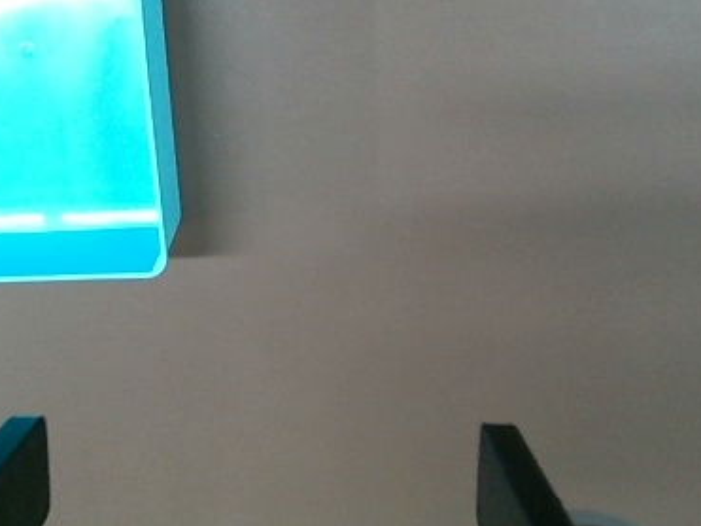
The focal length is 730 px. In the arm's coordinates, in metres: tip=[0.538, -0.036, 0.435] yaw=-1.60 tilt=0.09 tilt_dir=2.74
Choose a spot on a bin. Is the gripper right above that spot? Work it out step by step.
Bin: at (155, 31)
Going straight down, the gripper lands at: (315, 172)
Gap right in the picture ≈ -0.114 m
Gap up in the picture ≈ 0.113 m
Picture right, in the arm's axes = (cos(yaw), sin(yaw)) = (cos(-1.60), sin(-1.60)) = (-0.029, -1.000)
Picture up, in the arm's axes = (-sin(yaw), cos(yaw)) = (1.000, -0.029)
Move = gap right · picture right + gap up · picture up = -0.114 · (-0.029, -1.000) + 0.113 · (1.000, -0.029) = (0.116, 0.111) m
Goal = tip + move = (0.538, -0.036) + (0.116, 0.111) = (0.654, 0.075) m
Distance to move = √(0.116² + 0.111²) = 0.161 m
Lined up (within 0.02 m)? 0.161 ≥ 0.02, so no
